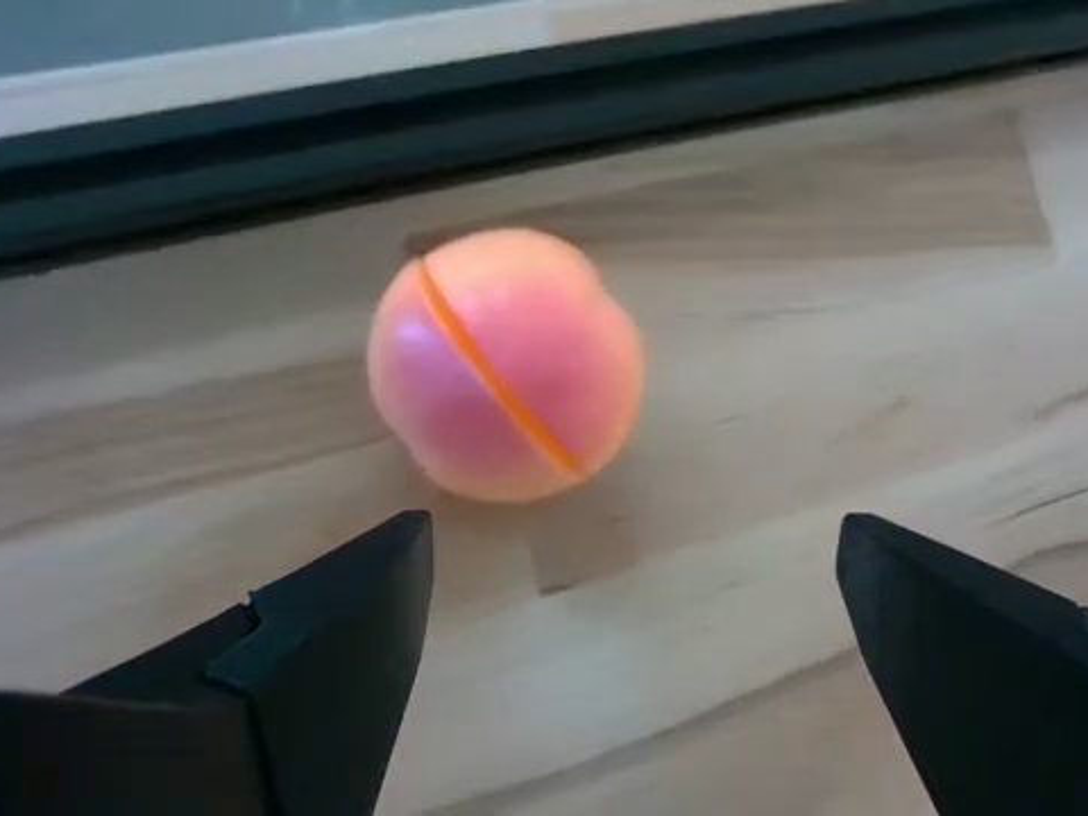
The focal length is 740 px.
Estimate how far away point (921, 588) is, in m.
0.085
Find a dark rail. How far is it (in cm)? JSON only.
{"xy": [524, 139], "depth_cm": 16.2}
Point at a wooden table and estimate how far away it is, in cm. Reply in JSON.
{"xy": [932, 409], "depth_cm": 19.3}
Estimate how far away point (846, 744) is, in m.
0.180
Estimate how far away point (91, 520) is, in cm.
15.3
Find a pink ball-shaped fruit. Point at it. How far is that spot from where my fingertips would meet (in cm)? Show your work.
Where the fingertips would meet: at (640, 543), depth ≈ 11.0 cm
Pink ball-shaped fruit: at (506, 361), depth ≈ 12.8 cm
Forward = object depth − fingertip depth = 12.8 − 11.0 = 1.8 cm
Right of the fingertips ≈ -2.2 cm
Down from the fingertips ≈ -2.8 cm
Total distance = √(forward² + right² + down²) = √(1.8² + (-2.2)² + (-2.8)²) = 4.0 cm
